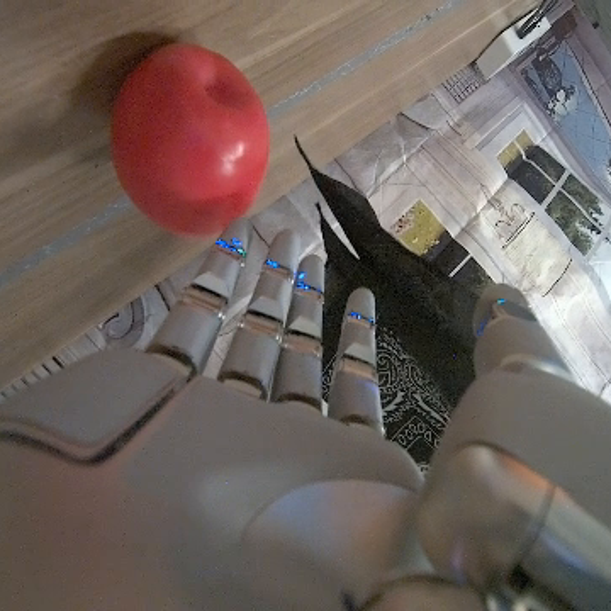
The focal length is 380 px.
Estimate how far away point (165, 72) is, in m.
0.160
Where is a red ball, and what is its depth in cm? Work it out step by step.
Position in the image: (190, 136)
Opposite edges: (134, 204), (246, 78)
Size in the image = sqrt((246 - 134)^2 + (204 - 78)^2) = 169 px
Actual size ≈ 7.6 cm
Depth = focal length * actual size / size in the image = 380 * 7.6 / 169 = 17.1 cm
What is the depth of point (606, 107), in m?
0.885
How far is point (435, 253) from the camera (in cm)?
64.8
